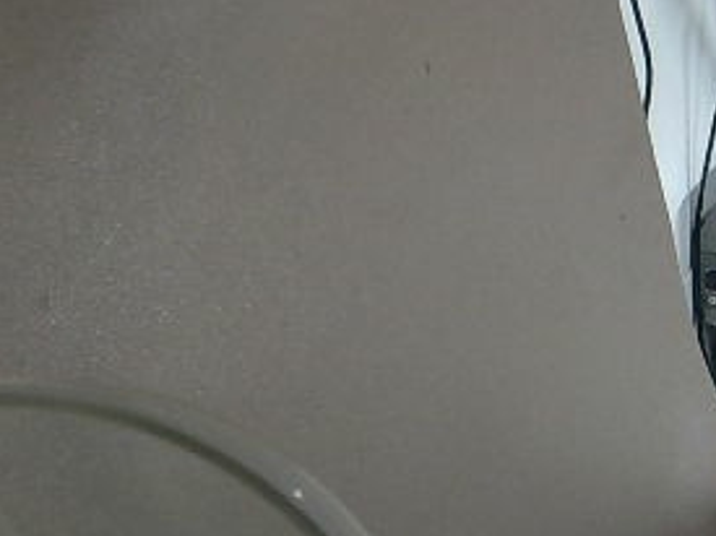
I'd like the distance from the camera to pixel column 420, row 160. It's roughly 31.3 cm from the lens.
Which is nearer to us in this shot, pixel column 152, row 123 or pixel column 360, row 235? Pixel column 152, row 123 is nearer the lens.
For pixel column 331, row 9 and pixel column 27, row 428, whose distance to the camera is larger? Pixel column 331, row 9 is farther.
distance camera pixel column 373, row 321 Pixel column 373, row 321 sits about 30.0 cm away.
